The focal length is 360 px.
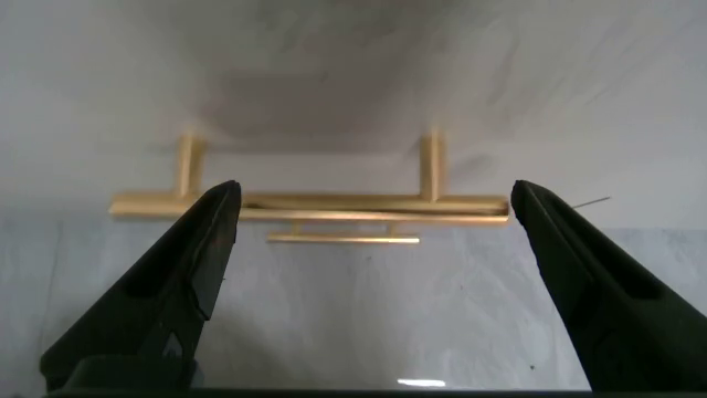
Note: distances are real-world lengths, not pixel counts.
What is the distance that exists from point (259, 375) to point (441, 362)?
0.948 ft

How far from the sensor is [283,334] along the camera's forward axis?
582 millimetres

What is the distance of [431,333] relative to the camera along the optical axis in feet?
1.891

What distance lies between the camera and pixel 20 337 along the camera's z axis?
59.4cm

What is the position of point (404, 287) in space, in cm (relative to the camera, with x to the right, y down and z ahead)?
(8.6, 14.4, 58.8)

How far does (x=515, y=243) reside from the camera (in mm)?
587

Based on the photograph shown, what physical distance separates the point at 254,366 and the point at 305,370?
3.21 inches

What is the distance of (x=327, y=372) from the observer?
1.883ft

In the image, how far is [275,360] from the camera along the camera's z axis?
1.896 feet

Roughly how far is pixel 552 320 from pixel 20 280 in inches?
34.51

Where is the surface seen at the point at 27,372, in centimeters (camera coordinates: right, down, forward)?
(-52.6, 28.0, 58.6)

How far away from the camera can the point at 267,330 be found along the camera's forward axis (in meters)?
0.583

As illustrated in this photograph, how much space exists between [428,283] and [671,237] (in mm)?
406

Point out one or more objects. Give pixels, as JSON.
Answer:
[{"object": "gold handle", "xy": [309, 203]}]

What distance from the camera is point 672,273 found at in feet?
1.917
